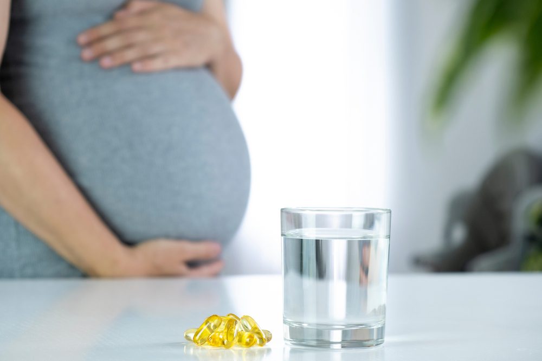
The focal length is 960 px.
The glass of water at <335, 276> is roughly 7.2 centimetres across.
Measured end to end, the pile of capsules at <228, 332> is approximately 6.0 centimetres.
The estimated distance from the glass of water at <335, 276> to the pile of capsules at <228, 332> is 8.6 centimetres.
